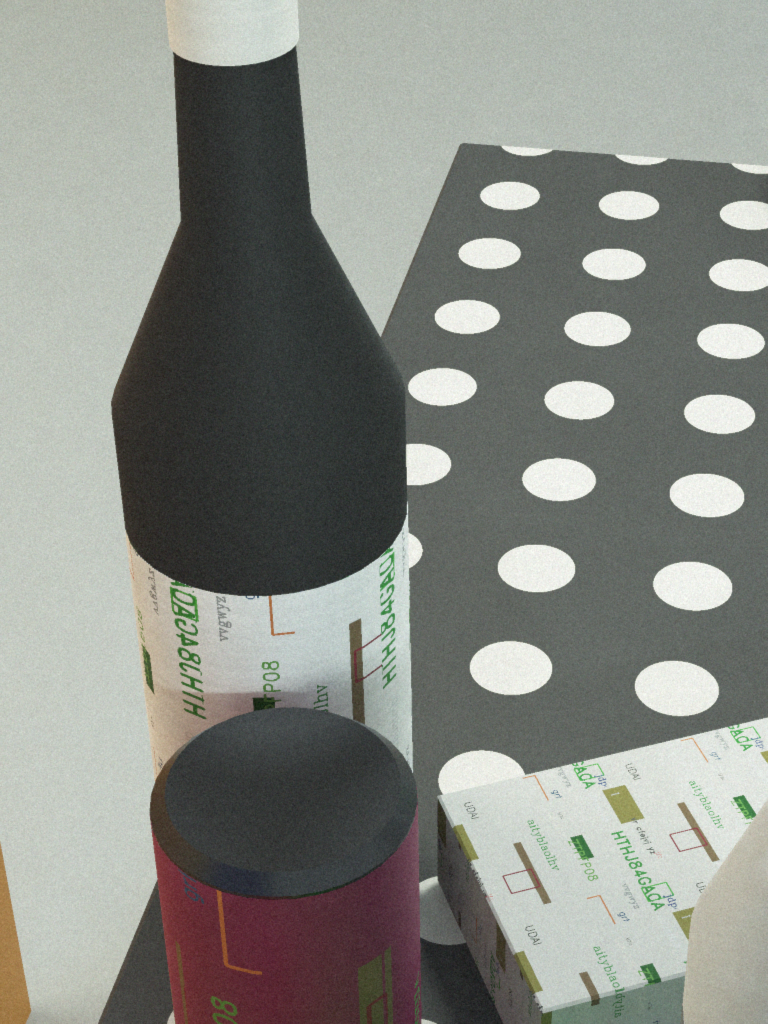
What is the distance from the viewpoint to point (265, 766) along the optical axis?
0.518 metres

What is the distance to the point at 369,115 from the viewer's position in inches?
111.27

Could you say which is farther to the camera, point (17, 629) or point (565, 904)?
point (17, 629)

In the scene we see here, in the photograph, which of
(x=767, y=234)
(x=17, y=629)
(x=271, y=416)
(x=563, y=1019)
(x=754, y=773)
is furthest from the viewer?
(x=17, y=629)

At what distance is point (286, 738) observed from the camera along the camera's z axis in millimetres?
526

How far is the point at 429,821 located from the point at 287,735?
0.159 meters

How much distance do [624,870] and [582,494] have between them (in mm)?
242

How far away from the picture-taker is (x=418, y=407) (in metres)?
0.871

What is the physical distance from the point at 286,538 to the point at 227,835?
0.075 metres

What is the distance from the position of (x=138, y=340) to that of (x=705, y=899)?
197 millimetres

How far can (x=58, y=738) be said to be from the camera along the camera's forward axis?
6.014 feet

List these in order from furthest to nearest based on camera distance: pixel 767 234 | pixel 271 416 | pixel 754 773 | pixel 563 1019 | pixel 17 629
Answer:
pixel 17 629 → pixel 767 234 → pixel 754 773 → pixel 563 1019 → pixel 271 416

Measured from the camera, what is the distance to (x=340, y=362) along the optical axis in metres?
0.512

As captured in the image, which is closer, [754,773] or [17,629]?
[754,773]

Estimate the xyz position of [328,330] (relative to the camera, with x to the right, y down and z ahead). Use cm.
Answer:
(-1.4, -4.4, 50.9)

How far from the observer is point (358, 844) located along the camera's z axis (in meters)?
0.496

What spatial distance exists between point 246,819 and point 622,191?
587 millimetres

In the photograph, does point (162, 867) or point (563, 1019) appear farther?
point (563, 1019)

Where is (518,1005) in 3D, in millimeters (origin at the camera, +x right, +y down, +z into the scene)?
(38, 138, 585)

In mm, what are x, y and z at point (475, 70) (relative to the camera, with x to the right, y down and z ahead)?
(129, -620, 2935)

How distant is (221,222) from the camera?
493mm

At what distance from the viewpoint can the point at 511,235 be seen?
988 mm

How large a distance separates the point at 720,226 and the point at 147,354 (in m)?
0.531
